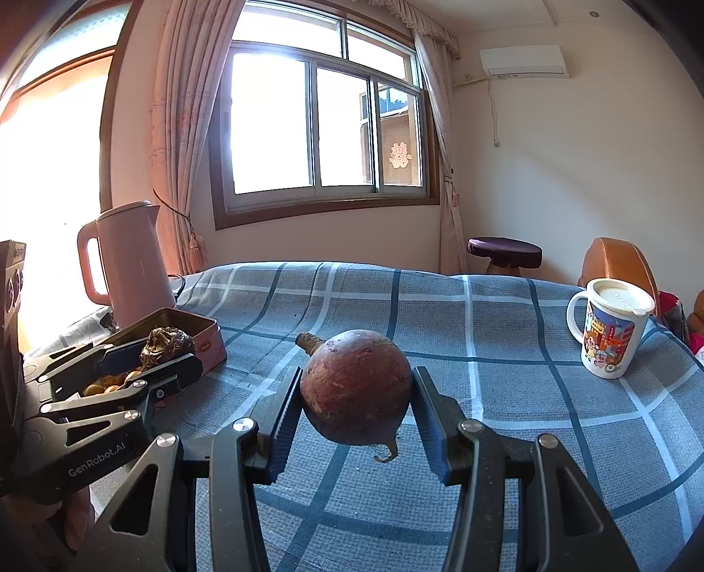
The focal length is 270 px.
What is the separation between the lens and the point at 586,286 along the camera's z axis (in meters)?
1.25

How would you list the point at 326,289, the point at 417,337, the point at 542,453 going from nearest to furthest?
the point at 542,453, the point at 417,337, the point at 326,289

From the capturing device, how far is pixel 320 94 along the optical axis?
1.32 metres

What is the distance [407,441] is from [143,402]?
0.18 metres

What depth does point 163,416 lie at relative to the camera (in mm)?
206

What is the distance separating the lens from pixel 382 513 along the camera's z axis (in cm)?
13.4

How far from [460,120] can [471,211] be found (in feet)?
3.06

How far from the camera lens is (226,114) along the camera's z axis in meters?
0.96

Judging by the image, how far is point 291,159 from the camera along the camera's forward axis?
1364mm

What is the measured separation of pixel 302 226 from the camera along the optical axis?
55.70 inches

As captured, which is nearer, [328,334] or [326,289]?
[328,334]

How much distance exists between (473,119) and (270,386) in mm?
2715

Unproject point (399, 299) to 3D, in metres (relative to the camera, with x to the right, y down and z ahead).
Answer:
(0.063, -0.004, 0.383)

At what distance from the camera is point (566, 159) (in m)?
1.46

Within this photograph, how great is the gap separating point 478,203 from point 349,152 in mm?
1342

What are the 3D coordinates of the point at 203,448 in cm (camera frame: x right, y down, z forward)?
(-4.8, 4.6, 6.7)

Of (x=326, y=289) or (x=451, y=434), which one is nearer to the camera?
(x=451, y=434)
